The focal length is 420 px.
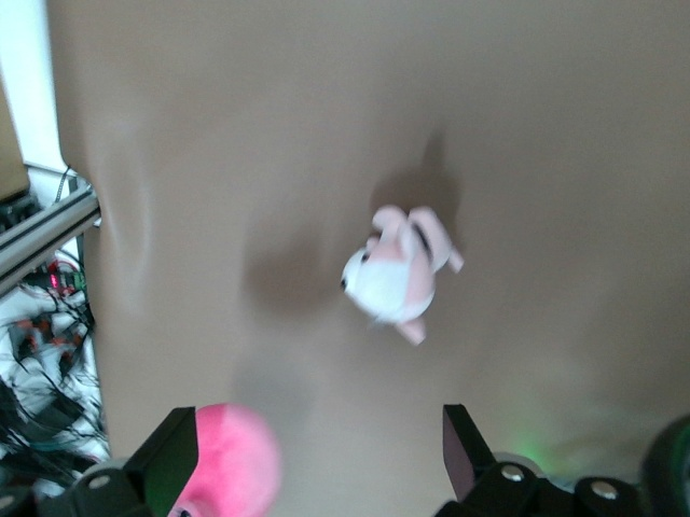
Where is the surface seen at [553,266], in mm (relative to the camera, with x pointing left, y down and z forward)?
(-317, 10, 640)

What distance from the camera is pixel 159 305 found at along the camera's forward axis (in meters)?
0.757

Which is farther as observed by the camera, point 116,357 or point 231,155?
point 116,357

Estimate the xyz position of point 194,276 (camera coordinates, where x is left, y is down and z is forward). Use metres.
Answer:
(0.262, 0.027, 0.713)

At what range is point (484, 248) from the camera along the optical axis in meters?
0.633

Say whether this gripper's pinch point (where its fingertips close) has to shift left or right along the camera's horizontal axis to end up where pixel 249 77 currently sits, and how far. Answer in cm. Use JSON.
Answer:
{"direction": "left", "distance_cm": 11.6}

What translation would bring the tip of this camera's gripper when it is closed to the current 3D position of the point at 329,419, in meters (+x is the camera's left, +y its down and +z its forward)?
(0.028, 0.277, 0.715)

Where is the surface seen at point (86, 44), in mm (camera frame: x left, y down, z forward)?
(337, -278, 533)

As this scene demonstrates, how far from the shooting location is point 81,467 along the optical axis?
0.965 metres

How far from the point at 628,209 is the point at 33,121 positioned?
2.809 feet

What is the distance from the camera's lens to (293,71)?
0.527m

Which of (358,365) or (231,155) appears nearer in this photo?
(231,155)

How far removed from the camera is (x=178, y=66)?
0.537 metres

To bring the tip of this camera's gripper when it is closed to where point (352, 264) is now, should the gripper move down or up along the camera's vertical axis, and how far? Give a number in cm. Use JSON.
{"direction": "up", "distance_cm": 5.4}

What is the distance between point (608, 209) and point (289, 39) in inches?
19.22

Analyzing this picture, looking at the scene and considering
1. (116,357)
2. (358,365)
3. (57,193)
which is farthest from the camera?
(116,357)

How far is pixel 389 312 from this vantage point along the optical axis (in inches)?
20.16

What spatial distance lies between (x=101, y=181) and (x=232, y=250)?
0.221 meters

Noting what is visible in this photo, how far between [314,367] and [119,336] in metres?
0.387

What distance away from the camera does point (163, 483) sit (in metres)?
0.122

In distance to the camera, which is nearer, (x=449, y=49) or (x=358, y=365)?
(x=449, y=49)

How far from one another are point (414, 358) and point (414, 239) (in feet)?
1.107

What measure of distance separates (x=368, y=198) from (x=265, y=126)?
0.174 meters

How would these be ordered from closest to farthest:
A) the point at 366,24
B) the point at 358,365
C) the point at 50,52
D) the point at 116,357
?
the point at 366,24, the point at 50,52, the point at 358,365, the point at 116,357

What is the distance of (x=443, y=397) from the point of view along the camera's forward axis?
2.668 feet

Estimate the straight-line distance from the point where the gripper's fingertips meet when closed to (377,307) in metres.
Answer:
0.348

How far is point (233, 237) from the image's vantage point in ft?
2.182
